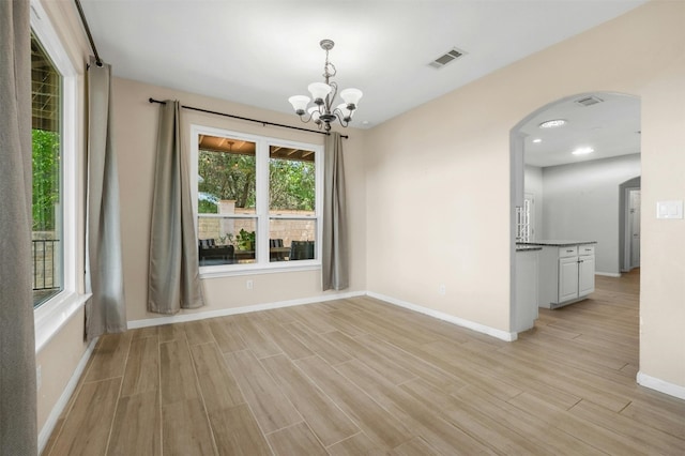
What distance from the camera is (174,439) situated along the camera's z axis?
1.75 m

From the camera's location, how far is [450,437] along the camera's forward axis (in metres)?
1.76

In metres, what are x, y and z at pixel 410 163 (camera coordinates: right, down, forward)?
(0.98, -0.94, 4.50)

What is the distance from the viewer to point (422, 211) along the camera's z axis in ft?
14.1

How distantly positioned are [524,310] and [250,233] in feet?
11.8

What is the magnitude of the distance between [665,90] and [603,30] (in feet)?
2.39

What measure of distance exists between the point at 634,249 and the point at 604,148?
11.3 ft

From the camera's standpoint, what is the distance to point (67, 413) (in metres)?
1.97

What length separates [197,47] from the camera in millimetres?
2916

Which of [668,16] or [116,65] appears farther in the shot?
[116,65]

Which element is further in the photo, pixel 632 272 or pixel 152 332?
pixel 632 272

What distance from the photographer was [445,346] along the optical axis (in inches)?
120

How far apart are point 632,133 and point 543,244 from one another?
2812mm

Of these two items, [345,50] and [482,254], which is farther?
[482,254]

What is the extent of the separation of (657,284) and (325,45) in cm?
323

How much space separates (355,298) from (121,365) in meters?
3.24

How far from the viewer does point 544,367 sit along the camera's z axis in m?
2.61

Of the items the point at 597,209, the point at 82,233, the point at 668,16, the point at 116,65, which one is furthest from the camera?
the point at 597,209

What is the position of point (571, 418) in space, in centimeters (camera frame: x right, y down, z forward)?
(141, 118, 192)

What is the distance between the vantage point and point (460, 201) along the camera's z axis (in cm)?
374

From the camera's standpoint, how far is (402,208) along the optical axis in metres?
4.64

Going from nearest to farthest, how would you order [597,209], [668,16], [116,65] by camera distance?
1. [668,16]
2. [116,65]
3. [597,209]

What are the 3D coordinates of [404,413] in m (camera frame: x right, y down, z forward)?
(0.39, 1.18, 1.98)
